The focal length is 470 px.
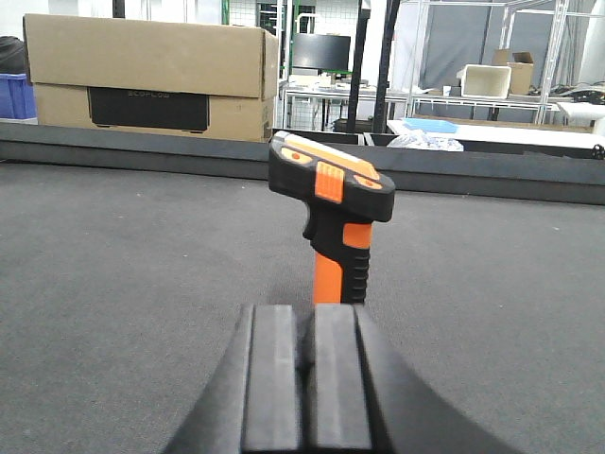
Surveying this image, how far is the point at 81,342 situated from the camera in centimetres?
39.0

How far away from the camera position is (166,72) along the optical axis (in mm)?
919

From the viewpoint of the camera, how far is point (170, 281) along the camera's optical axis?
50.4cm

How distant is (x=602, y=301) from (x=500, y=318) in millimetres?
141

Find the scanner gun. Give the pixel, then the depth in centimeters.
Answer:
(332, 204), 32.3 centimeters

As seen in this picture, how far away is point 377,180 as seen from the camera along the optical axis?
33.0 cm

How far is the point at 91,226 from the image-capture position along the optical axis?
2.107 feet

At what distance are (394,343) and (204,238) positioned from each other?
1.006 ft

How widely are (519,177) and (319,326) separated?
35.71 inches

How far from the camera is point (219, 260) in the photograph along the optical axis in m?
0.561

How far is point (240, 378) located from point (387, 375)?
0.090ft

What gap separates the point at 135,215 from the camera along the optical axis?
0.698 metres

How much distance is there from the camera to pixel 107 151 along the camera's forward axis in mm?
947

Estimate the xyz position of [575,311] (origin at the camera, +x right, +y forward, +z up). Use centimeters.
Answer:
(28.7, 49.3, -10.3)

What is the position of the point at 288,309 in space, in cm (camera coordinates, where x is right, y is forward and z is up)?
(-0.3, 11.2, -2.3)

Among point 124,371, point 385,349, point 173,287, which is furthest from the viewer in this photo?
point 173,287

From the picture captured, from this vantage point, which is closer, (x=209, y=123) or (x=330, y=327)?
(x=330, y=327)

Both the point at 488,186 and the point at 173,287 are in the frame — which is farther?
the point at 488,186
